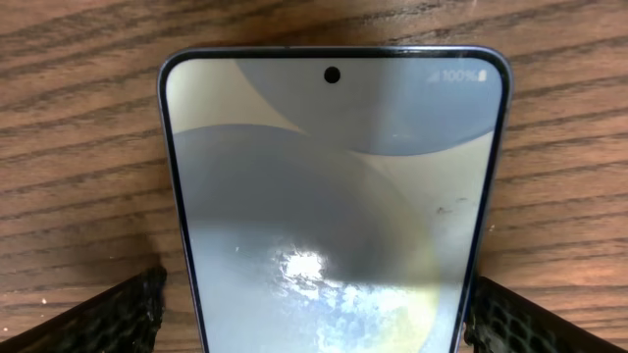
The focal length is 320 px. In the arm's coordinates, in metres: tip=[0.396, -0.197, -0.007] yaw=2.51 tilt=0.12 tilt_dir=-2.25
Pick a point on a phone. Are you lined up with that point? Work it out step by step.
Phone: pixel (332, 141)
Spot straight below the gripper: (311, 289)
Error right in the picture ≈ 0.004 m
Error up in the picture ≈ 0.047 m
Picture right, in the arm's axes = (cos(yaw), sin(yaw)) = (cos(2.51), sin(2.51)) = (-0.807, 0.590)
Picture up, in the arm's axes = (-sin(yaw), cos(yaw)) = (-0.590, -0.807)
Move = error right * picture right + error up * picture up = 0.004 * (-0.807, 0.590) + 0.047 * (-0.590, -0.807) = (-0.031, -0.036) m
New position = tip + move = (0.396, -0.197) + (-0.031, -0.036) = (0.365, -0.233) m
Length of the move = sqrt((-0.031)^2 + (-0.036)^2) = 0.048 m
Lined up (within 0.02 m)? 0.048 >= 0.02, so no
